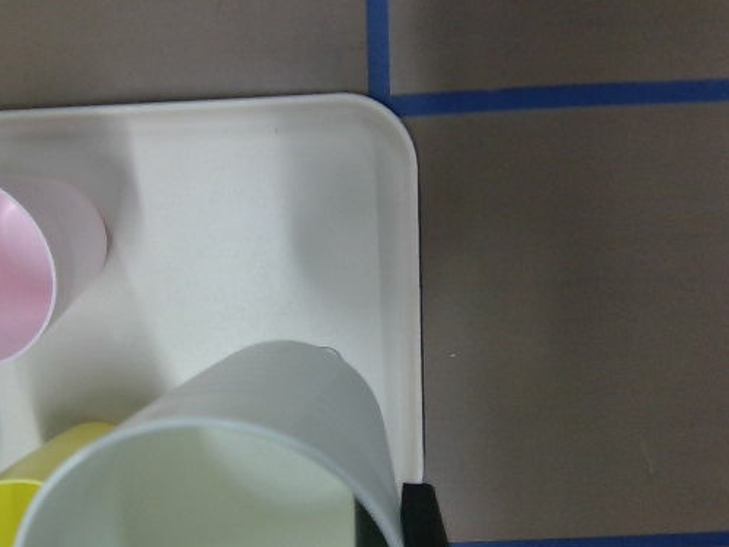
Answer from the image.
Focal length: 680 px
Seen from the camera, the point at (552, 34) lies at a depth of 315 millimetres.
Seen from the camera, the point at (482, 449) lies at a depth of 362 millimetres.
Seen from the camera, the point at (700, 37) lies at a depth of 316 millimetres.
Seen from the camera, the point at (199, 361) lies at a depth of 347 millimetres.
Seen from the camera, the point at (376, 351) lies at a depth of 347 millimetres.
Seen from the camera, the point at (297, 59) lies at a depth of 316 millimetres.
